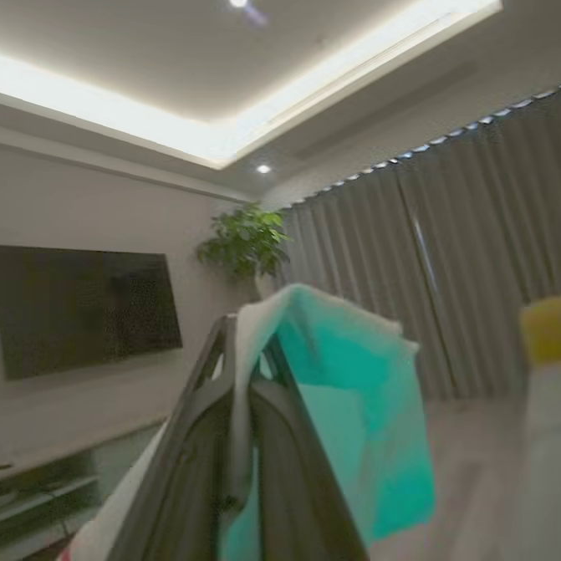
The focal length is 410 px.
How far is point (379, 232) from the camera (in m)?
3.632
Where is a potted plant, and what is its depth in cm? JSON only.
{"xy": [242, 250], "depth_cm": 343.1}
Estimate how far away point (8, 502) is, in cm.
176.3
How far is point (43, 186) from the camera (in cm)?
252.1
